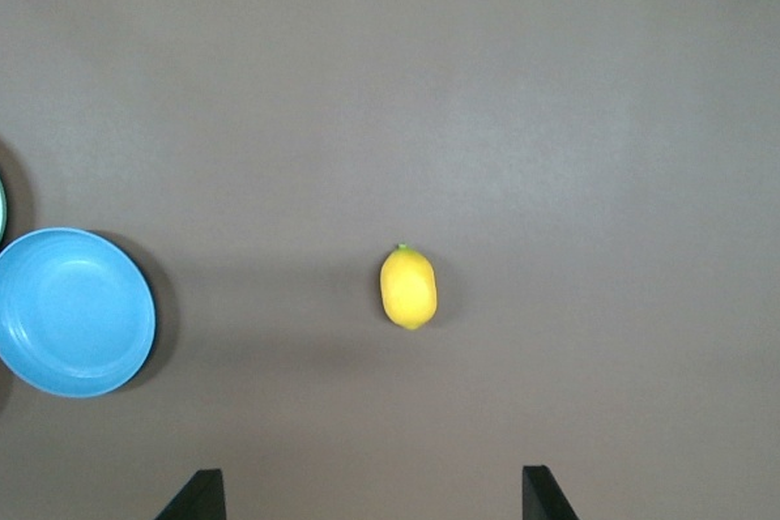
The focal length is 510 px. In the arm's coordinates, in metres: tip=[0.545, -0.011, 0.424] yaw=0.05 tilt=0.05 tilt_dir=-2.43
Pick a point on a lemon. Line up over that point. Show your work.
Lemon: at (406, 280)
Where the gripper would land: (409, 294)
Error right in the image ≈ -0.002 m
Error up in the image ≈ 0.015 m
Image right, in the arm's axes = (cos(yaw), sin(yaw)) = (cos(0.05), sin(0.05)) = (0.999, 0.050)
Image up, in the arm's axes = (-sin(yaw), cos(yaw)) = (-0.050, 0.999)
Move = error right × image right + error up × image up = -0.002 × (0.999, 0.050) + 0.015 × (-0.050, 0.999) = (-0.003, 0.015) m
Goal = tip + move = (0.545, -0.011) + (-0.003, 0.015) = (0.542, 0.004) m
Distance to move = √((-0.003)² + 0.015²) = 0.015 m
Lined up to begin with (within 0.02 m)? 0.015 < 0.02, so yes
